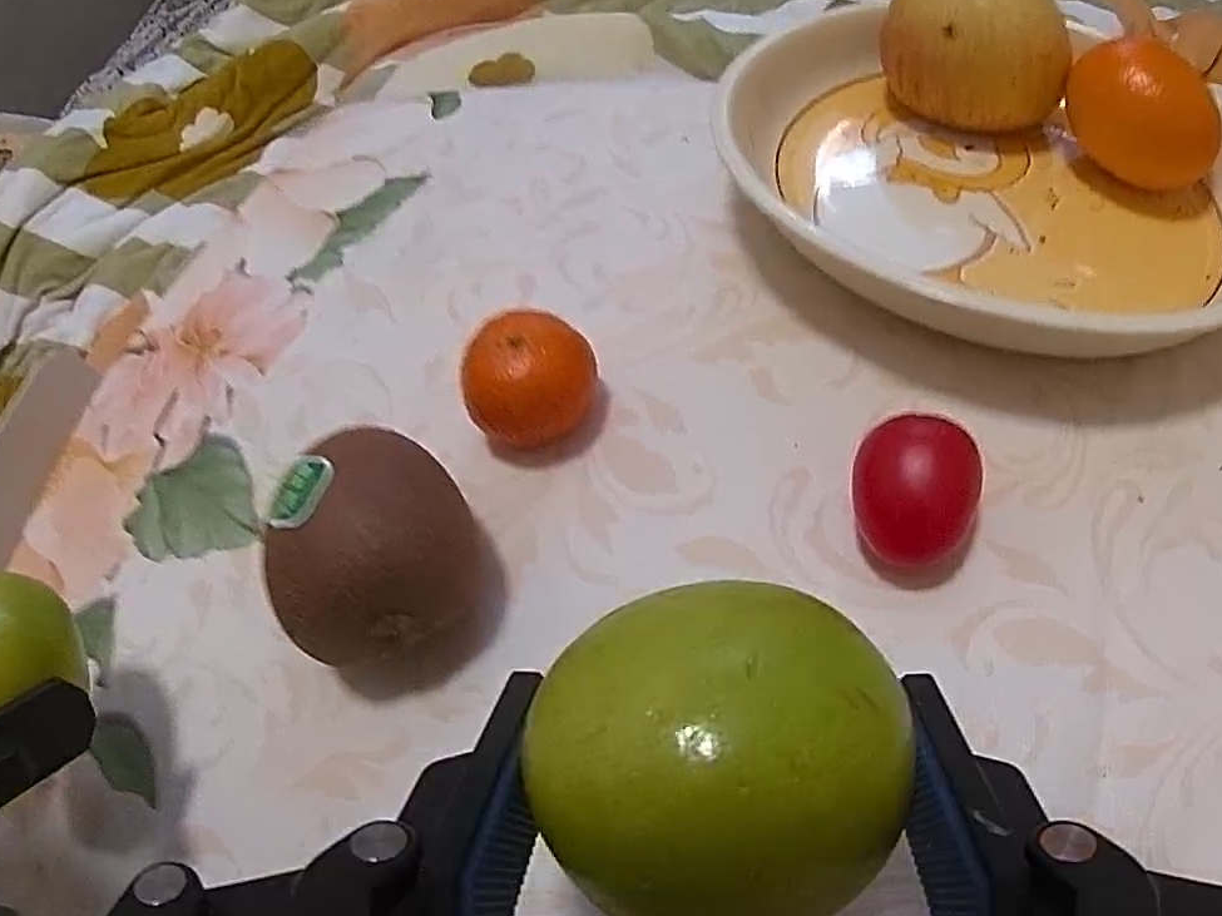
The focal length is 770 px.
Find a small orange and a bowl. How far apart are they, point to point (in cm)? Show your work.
Small orange: at (530, 371), depth ≈ 18.3 cm
Bowl: at (795, 65), depth ≈ 25.8 cm
Offset in the image plane ≈ 15.3 cm
Depth offset = 25.8 - 18.3 = 7.5 cm
Total distance = √(offset in the image plane² + depth offset²) = √(15.3² + 7.5²) = 17.0 cm
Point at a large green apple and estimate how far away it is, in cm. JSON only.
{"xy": [718, 743], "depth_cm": 8.5}
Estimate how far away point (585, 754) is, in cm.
8.8
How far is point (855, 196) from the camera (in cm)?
23.7
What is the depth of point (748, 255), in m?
0.234
